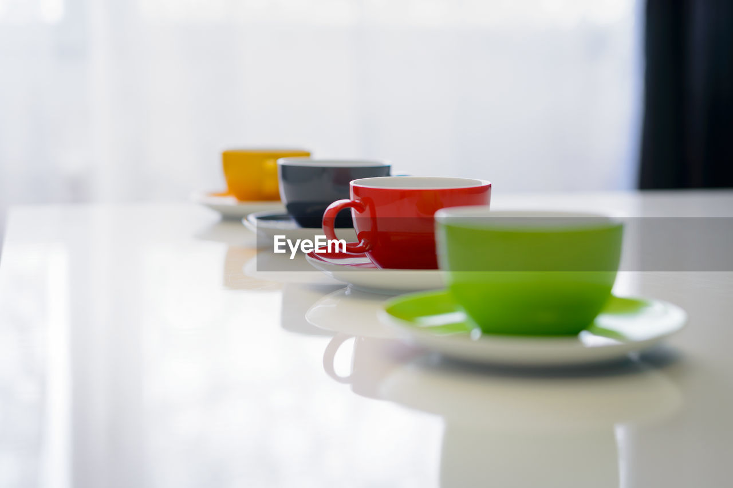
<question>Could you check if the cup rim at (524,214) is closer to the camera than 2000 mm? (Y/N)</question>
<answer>Y</answer>
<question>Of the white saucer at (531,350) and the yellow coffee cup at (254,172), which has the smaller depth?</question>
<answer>the white saucer</answer>
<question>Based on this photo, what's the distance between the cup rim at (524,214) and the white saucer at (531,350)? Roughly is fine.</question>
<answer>~103 mm</answer>
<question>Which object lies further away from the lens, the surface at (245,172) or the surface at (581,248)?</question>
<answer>the surface at (245,172)</answer>
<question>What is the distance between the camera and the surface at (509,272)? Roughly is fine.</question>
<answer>~614 mm</answer>
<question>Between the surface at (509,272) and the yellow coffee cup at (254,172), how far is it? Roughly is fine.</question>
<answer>~601 mm</answer>
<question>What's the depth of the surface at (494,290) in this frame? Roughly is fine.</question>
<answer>~618 mm</answer>
